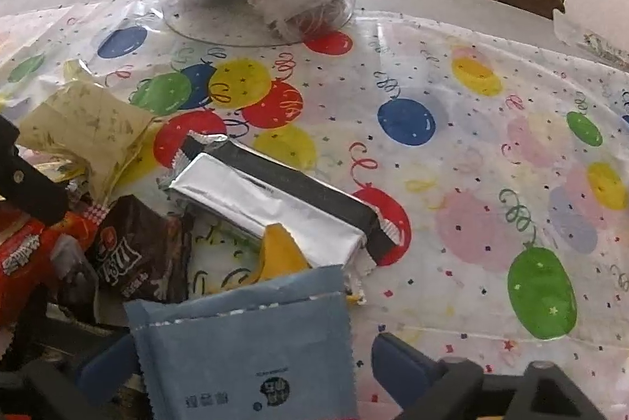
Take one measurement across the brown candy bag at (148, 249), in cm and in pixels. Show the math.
Physical size: about 4.5 cm
Edges: (92, 244), (189, 253)
Apparent size = sqrt((189 - 92)^2 + (253 - 244)^2) = 97 px
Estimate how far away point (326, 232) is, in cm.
18.1
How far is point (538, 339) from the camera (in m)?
0.165
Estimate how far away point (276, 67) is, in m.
0.281
